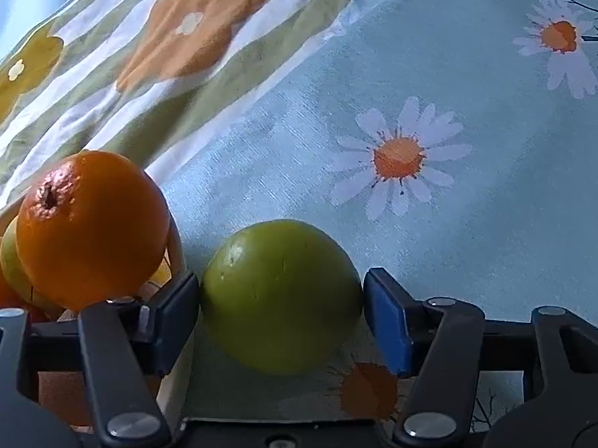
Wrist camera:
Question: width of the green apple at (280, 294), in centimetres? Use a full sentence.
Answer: A gripper closing on the green apple at (280, 294) needs an opening of about 4.8cm.

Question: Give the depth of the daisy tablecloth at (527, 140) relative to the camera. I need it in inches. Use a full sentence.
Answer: The camera sees the daisy tablecloth at (527, 140) at a depth of 7.3in.

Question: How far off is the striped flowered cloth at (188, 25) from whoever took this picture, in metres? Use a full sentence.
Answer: The striped flowered cloth at (188, 25) has a depth from the camera of 0.729m.

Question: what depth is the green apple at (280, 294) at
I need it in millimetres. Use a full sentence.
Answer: Seen from the camera, the green apple at (280, 294) lies at a depth of 140mm.

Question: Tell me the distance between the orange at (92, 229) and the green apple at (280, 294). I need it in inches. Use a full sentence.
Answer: From the orange at (92, 229) to the green apple at (280, 294) it is 2.7in.

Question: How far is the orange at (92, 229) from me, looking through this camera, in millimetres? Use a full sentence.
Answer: Seen from the camera, the orange at (92, 229) lies at a depth of 159mm.

